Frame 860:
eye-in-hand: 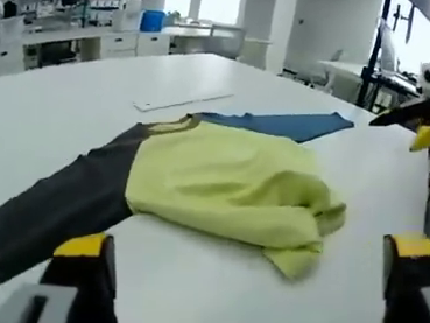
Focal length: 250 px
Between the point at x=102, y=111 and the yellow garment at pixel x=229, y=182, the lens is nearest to the yellow garment at pixel x=229, y=182.
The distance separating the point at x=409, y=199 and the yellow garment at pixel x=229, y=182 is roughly 34 centimeters.
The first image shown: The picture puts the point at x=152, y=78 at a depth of 75 centimeters.
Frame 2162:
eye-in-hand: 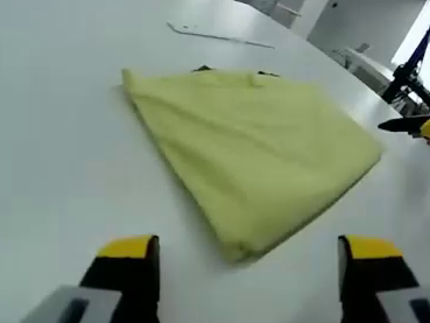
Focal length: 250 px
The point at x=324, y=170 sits 25 centimeters from the camera.
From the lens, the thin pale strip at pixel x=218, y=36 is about 46 centimeters away.
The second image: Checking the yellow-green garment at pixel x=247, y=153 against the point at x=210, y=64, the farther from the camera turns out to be the point at x=210, y=64.
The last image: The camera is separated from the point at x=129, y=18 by 38 centimeters.
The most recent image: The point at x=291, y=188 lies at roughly 21 centimeters from the camera.
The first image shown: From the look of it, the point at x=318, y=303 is 20 centimeters from the camera.
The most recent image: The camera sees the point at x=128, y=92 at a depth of 22 centimeters.
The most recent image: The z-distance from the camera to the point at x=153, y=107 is 22 centimeters.
